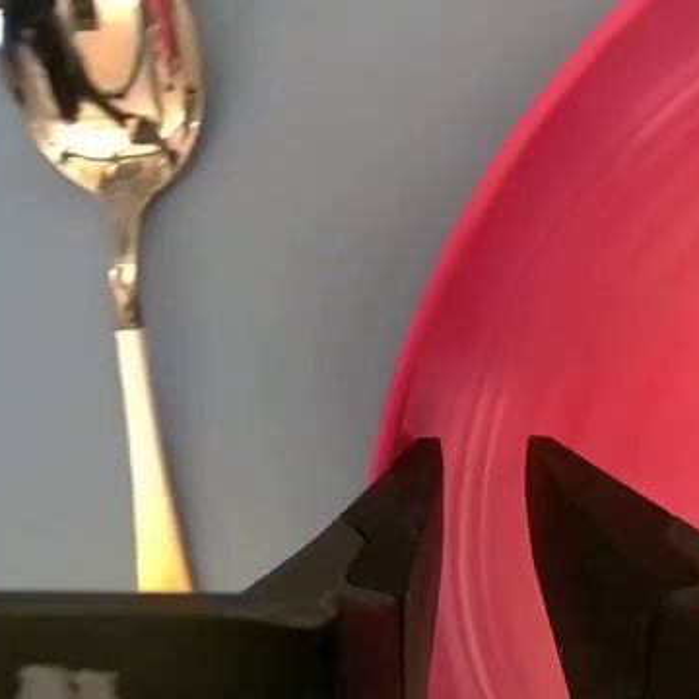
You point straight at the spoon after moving 7 centimetres left and 7 centimetres up.
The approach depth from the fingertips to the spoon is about 3 centimetres.
